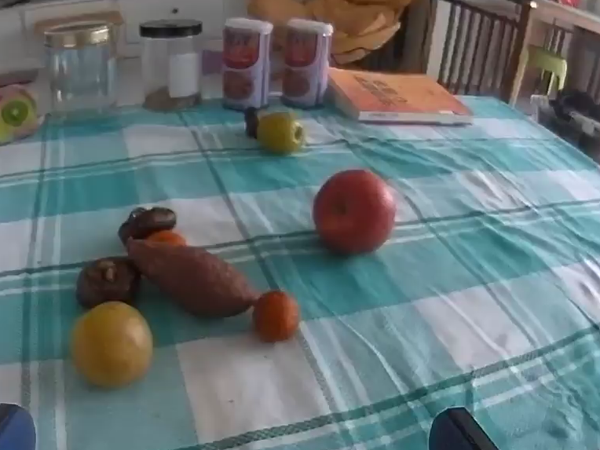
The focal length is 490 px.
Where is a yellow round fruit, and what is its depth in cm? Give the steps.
Position in the image: (110, 342)
Endpoints: (93, 308), (130, 382)
Size in the image = √((130 − 93)² + (382 − 308)²) = 83 px
Actual size ≈ 4.6 cm
Depth = focal length × actual size / size in the image = 490 × 4.6 / 83 = 27.2 cm
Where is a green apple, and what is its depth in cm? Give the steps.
Position in the image: (280, 133)
Endpoints: (257, 133), (305, 133)
Size in the image = 305 − 257 = 48 px
Actual size ≈ 5.3 cm
Depth = focal length × actual size / size in the image = 490 × 5.3 / 48 = 54.1 cm
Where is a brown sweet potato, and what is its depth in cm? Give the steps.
Position in the image: (197, 281)
Endpoints: (137, 240), (244, 311)
Size in the image = √((244 − 137)² + (311 − 240)²) = 128 px
Actual size ≈ 8.8 cm
Depth = focal length × actual size / size in the image = 490 × 8.8 / 128 = 33.7 cm
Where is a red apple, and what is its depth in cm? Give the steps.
Position in the image: (354, 207)
Endpoints: (354, 170), (354, 254)
Size in the image = 254 − 170 = 84 px
Actual size ≈ 6.4 cm
Depth = focal length × actual size / size in the image = 490 × 6.4 / 84 = 37.3 cm
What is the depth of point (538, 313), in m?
0.34
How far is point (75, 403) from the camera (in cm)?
26.8
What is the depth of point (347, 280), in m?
0.36
